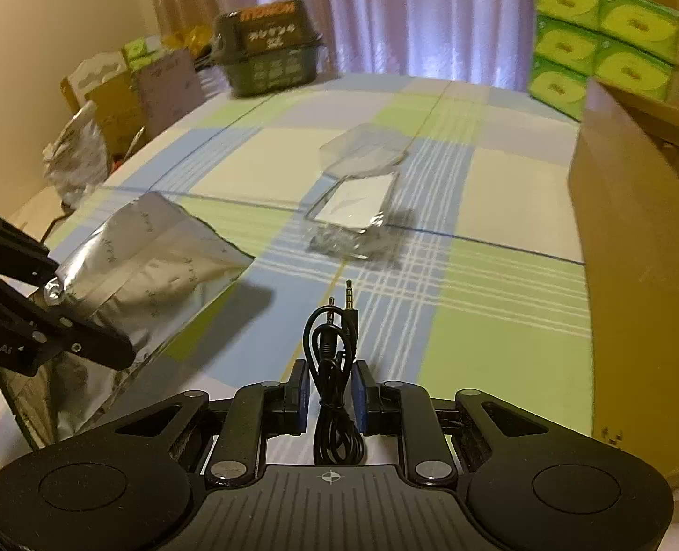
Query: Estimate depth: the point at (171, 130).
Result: 0.525m
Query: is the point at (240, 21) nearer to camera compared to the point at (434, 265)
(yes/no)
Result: No
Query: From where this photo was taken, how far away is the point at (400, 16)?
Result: 1.145m
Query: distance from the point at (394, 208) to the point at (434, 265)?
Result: 0.077m
